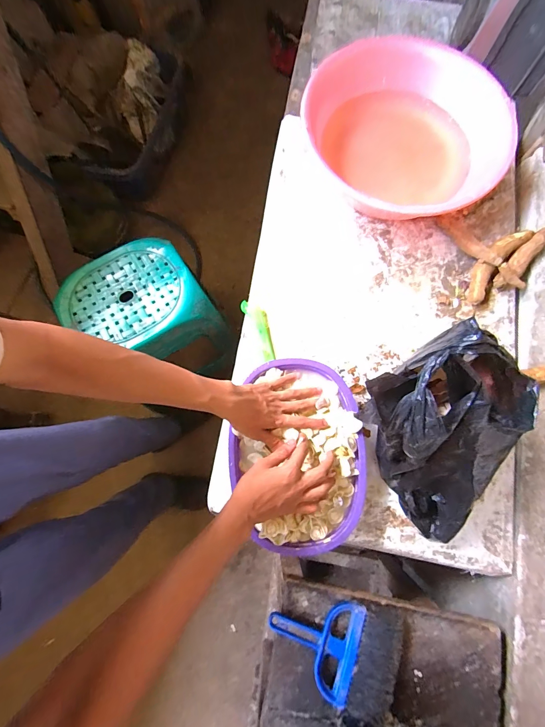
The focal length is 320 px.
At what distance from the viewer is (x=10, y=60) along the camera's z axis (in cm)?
78.6

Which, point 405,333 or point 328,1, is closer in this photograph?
point 405,333

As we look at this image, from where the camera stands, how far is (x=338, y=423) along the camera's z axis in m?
0.54

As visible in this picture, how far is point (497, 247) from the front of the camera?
656 mm

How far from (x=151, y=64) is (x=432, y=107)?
1.05 metres

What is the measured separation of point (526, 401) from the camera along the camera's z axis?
36.9 cm

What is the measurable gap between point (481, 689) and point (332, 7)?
155.0 cm

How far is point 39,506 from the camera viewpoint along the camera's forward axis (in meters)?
0.97

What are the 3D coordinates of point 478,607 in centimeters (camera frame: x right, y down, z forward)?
(40.0, 47.2, 62.0)

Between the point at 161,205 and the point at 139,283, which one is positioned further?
the point at 161,205

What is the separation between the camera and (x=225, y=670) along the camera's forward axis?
3.373 feet

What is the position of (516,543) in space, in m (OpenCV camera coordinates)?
(0.430, 0.316, 0.562)

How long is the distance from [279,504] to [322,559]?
2.062 feet

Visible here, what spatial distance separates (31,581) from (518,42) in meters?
1.40

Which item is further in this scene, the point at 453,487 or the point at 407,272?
the point at 407,272

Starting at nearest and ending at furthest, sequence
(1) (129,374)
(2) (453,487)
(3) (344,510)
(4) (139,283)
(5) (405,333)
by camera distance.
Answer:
(1) (129,374), (2) (453,487), (3) (344,510), (5) (405,333), (4) (139,283)

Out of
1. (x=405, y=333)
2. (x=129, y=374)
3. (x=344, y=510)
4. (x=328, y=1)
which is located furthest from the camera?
(x=328, y=1)

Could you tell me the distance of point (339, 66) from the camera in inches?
27.39

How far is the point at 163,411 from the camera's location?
1135 millimetres

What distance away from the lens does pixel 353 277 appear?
26.85 inches

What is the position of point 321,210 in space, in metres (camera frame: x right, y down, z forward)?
(0.112, -0.350, 0.731)

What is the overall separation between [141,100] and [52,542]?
147.2 centimetres

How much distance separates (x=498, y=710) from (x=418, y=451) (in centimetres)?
49.6
